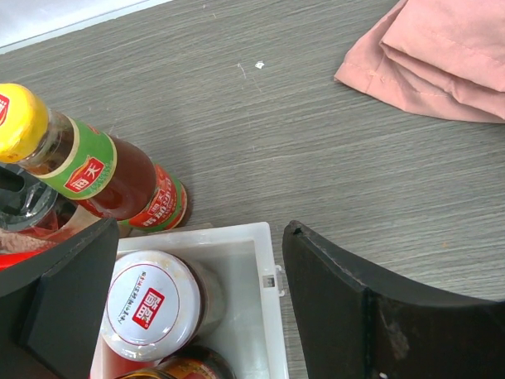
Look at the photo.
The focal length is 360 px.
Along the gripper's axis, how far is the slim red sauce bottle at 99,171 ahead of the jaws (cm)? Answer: 4.5cm.
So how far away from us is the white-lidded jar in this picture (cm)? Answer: 19.9cm.
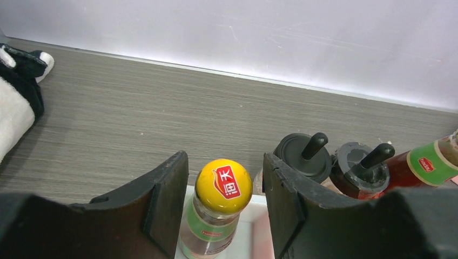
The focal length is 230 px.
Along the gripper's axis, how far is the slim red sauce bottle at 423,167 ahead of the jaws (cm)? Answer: 3.8cm.
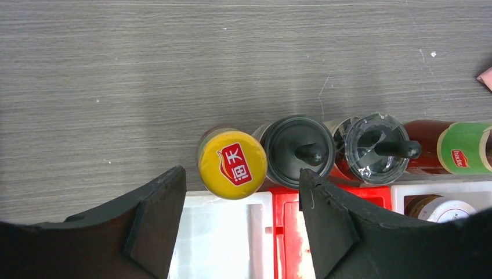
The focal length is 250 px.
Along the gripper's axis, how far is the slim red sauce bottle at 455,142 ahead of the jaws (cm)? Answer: 3.7cm.
